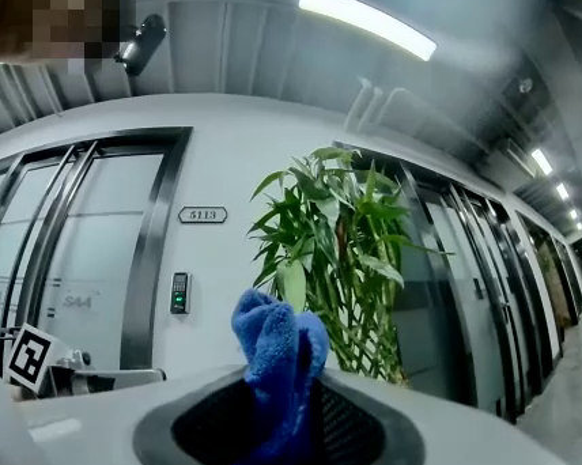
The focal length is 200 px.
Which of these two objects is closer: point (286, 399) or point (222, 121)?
point (286, 399)

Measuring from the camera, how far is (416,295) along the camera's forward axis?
1246mm

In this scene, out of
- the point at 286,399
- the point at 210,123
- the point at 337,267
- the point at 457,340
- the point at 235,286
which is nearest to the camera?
the point at 286,399

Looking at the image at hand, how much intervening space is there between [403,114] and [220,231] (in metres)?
2.371

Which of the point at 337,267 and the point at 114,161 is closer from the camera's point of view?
the point at 337,267

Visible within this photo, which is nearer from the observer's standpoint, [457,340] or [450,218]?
[457,340]

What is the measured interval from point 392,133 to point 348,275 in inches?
92.02

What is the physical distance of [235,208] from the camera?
1139mm

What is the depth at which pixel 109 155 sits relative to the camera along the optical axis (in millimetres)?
1226

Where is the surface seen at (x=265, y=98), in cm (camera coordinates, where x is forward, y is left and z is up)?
(194.3, 24.2, 136.2)

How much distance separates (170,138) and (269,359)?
5.649 feet

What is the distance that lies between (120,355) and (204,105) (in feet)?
6.473

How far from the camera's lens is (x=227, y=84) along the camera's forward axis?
71.56 inches

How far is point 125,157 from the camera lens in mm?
1252

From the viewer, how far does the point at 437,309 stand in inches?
48.43

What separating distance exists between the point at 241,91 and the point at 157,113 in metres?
0.840

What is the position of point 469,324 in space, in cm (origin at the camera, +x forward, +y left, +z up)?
(123.0, -144.0, -66.8)

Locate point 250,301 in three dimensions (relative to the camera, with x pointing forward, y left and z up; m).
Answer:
(0.104, 0.022, -0.037)

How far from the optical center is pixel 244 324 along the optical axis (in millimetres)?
94

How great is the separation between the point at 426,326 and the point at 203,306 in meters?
1.372

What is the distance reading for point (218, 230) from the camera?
3.431ft

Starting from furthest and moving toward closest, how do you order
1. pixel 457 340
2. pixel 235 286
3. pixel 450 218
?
pixel 450 218, pixel 457 340, pixel 235 286

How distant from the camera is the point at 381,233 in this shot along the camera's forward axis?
670mm
